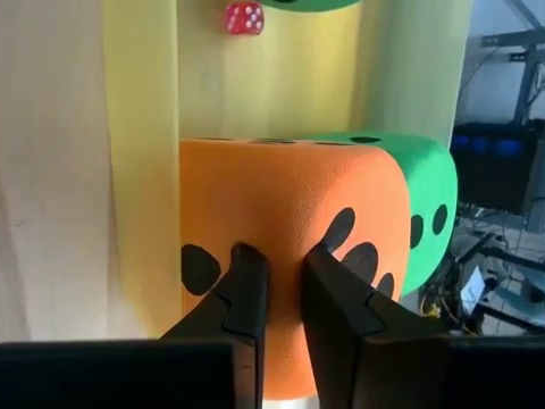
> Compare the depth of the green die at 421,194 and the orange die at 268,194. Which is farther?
green die
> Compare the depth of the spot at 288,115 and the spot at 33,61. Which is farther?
spot at 288,115
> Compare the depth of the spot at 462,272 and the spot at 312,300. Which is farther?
spot at 462,272
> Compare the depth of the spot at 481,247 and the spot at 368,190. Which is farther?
spot at 481,247
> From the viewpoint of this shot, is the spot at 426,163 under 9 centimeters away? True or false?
false
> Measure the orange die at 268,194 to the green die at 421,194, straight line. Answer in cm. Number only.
10.6
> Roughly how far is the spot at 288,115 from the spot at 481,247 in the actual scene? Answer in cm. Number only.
302.6
